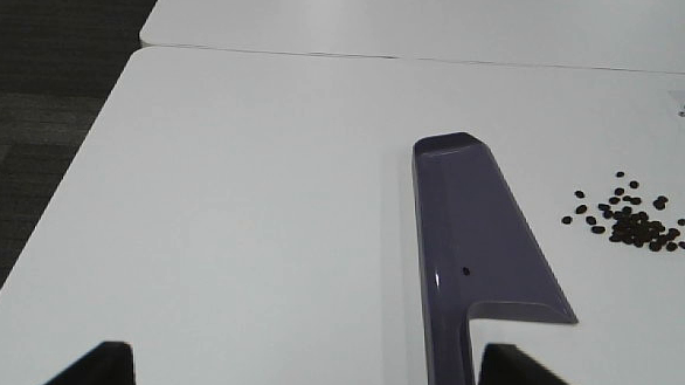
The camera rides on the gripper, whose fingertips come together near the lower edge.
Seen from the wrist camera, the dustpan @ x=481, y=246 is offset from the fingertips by 14.9 cm right.
